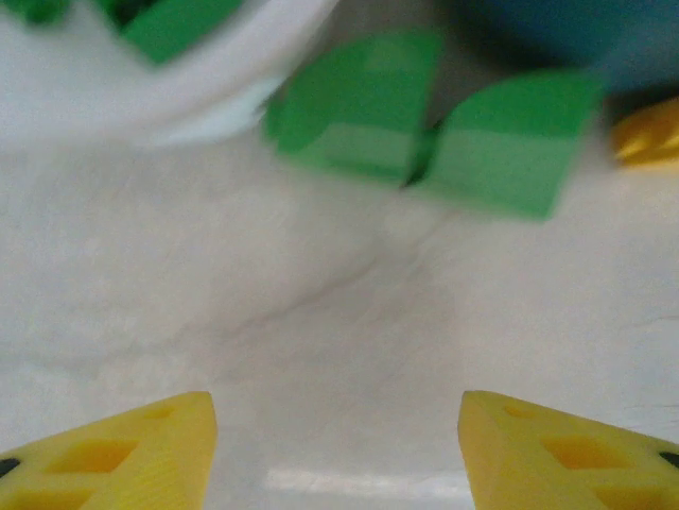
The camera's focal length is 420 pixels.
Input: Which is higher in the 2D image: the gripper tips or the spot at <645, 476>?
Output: the gripper tips
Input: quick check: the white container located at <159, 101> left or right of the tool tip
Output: left
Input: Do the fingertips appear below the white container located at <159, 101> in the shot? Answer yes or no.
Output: yes
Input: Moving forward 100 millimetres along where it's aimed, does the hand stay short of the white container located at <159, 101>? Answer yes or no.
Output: no
